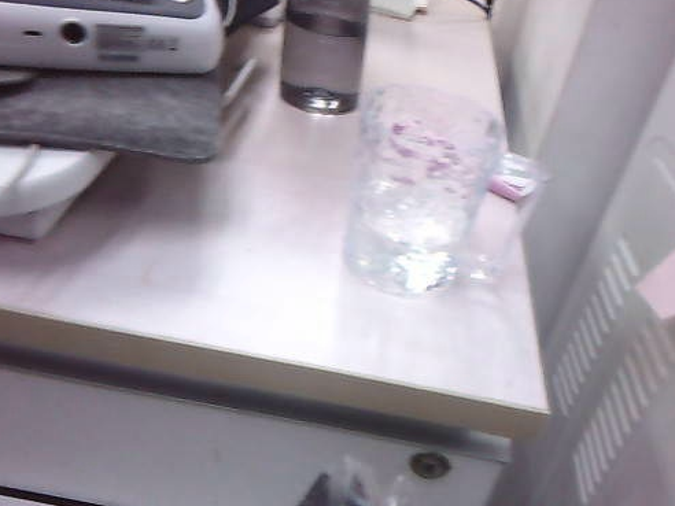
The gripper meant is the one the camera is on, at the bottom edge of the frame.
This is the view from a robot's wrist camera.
Looking at the gripper, is the mug at (417, 195) off to its left or its right? Answer: Right
How much approach distance remains between the fingertips and the mug at (417, 195) (cm)? Answer: ~22.5 cm
